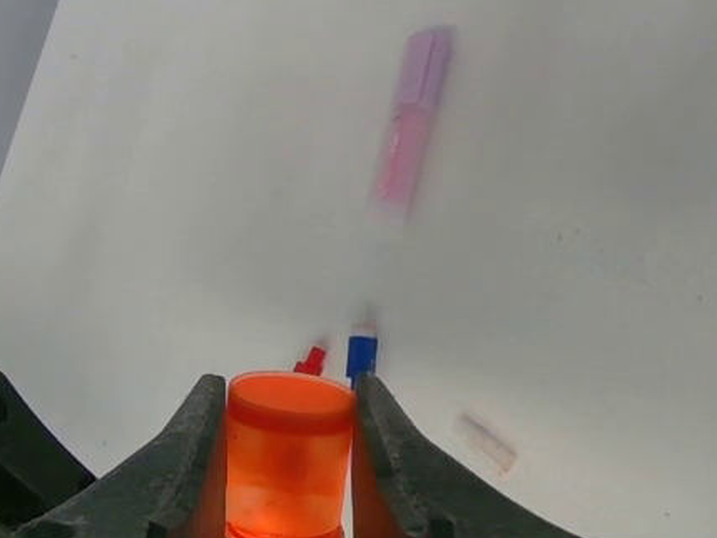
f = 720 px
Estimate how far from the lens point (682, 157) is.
0.345 meters

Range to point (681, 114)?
0.349 meters

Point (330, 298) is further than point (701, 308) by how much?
0.095 meters

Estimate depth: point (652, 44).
0.363 meters

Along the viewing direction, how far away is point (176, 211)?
0.499 meters

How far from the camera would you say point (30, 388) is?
0.539 meters

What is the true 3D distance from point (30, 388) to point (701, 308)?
0.463 meters

